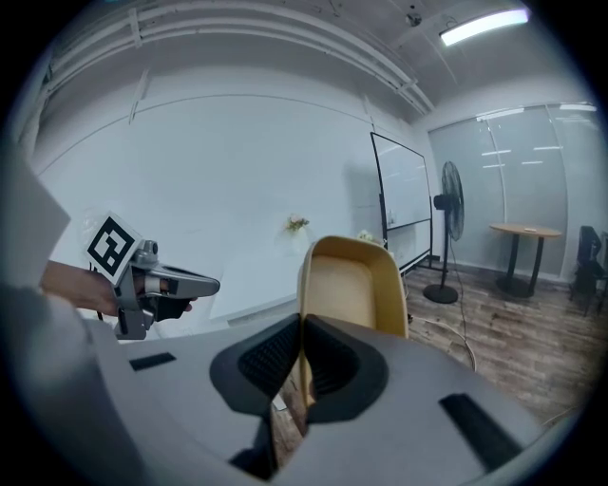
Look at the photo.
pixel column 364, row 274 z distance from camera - 17 centimeters
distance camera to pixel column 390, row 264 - 15 centimeters
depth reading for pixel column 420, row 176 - 149 centimeters
